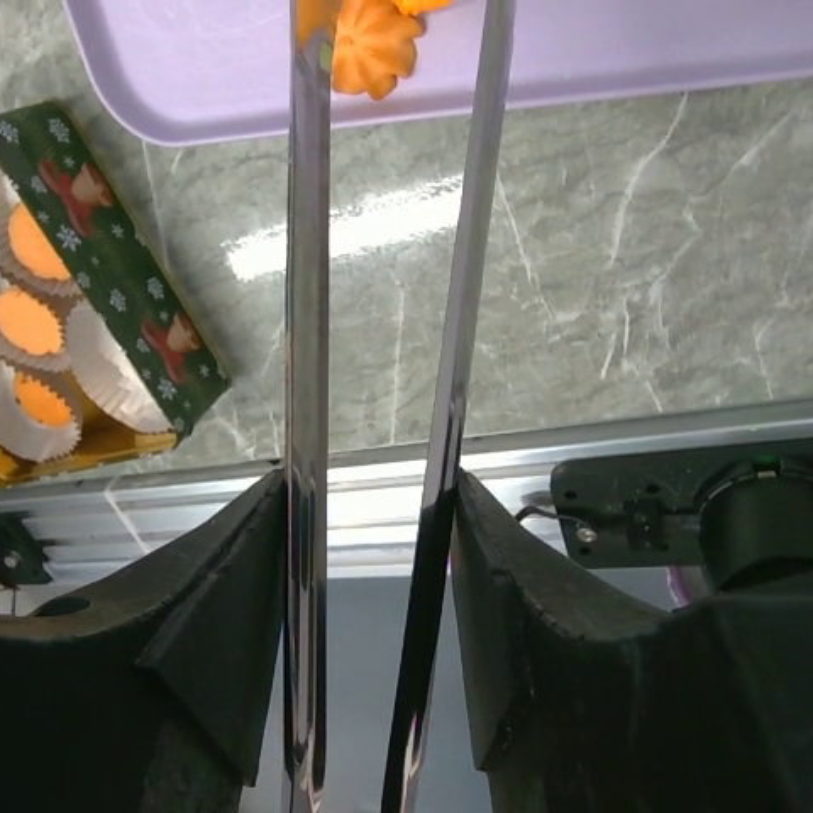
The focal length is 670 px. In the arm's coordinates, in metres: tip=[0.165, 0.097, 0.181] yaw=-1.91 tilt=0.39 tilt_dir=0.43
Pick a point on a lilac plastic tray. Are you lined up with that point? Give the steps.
Lilac plastic tray: pixel (190, 71)
Where the gripper would land: (370, 485)
Error right in the picture: about -0.135 m
Error up in the picture: about 0.058 m
Picture right, in the arm's axes = (cos(yaw), sin(yaw)) = (cos(-1.91), sin(-1.91)) = (-0.333, -0.943)
Picture up, in the arm's axes = (-sin(yaw), cos(yaw)) = (0.943, -0.333)
Move = error right * picture right + error up * picture up = -0.135 * (-0.333, -0.943) + 0.058 * (0.943, -0.333) = (0.100, 0.108) m
Target = tip + move = (0.165, 0.097) + (0.100, 0.108) = (0.265, 0.205) m
Length of the move = sqrt(0.100^2 + 0.108^2) = 0.147 m
Lined up (within 0.02 m)? 0.147 >= 0.02, so no
